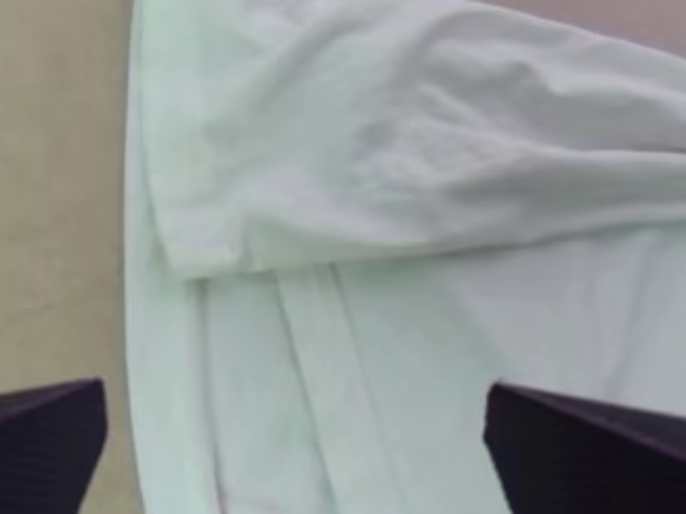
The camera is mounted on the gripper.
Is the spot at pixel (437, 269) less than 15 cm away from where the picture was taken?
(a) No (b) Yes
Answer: a
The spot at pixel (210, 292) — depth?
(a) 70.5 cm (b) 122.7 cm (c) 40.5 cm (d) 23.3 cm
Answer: d
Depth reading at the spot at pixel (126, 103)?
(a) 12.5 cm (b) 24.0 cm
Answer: b
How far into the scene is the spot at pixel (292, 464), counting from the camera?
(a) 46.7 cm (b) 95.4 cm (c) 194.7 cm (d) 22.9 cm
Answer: d
